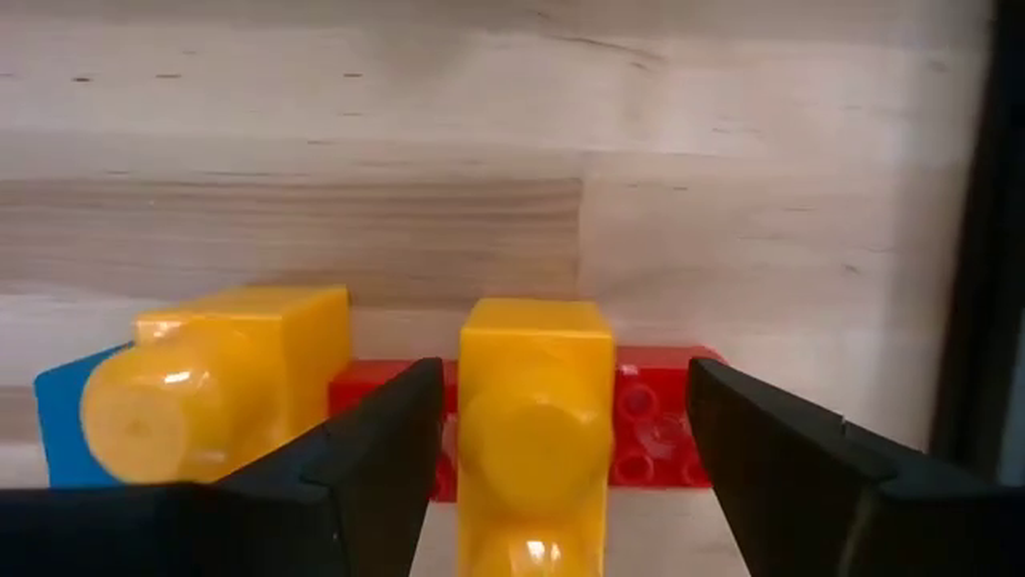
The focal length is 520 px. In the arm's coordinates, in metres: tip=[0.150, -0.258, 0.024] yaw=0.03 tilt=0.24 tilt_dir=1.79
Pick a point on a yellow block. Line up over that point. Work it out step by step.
Yellow block: at (535, 343)
Going straight down, the gripper lands at: (574, 378)
Gap right in the image ≈ -0.008 m
Gap up in the image ≈ 0.009 m
Image right, in the arm's axes = (cos(yaw), sin(yaw)) = (cos(0.03), sin(0.03)) = (1.000, 0.030)
Image up, in the arm's axes = (-sin(yaw), cos(yaw)) = (-0.030, 1.000)
Move = gap right * image right + gap up * image up = -0.008 * (1.000, 0.030) + 0.009 * (-0.030, 1.000) = (-0.008, 0.009) m
Goal = tip + move = (0.150, -0.258) + (-0.008, 0.009) = (0.142, -0.249) m
Distance to move = sqrt((-0.008)^2 + 0.009^2) = 0.012 m
Lined up before moving (within 0.02 m)? 0.012 < 0.02, so yes
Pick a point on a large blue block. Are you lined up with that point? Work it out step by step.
Large blue block: at (76, 472)
Going straight down, the gripper lands at: (574, 378)
Gap right in the image ≈ -0.113 m
Gap up in the image ≈ -0.024 m
Image right, in the arm's axes = (cos(yaw), sin(yaw)) = (cos(0.03), sin(0.03)) = (1.000, 0.030)
Image up, in the arm's axes = (-sin(yaw), cos(yaw)) = (-0.030, 1.000)
Move = gap right * image right + gap up * image up = -0.113 * (1.000, 0.030) + (-0.024) * (-0.030, 1.000) = (-0.112, -0.027) m
Goal = tip + move = (0.150, -0.258) + (-0.112, -0.027) = (0.038, -0.285) m
Distance to move = sqrt((-0.112)^2 + (-0.027)^2) = 0.115 m
Lined up (within 0.02 m)? 0.115 >= 0.02, so no
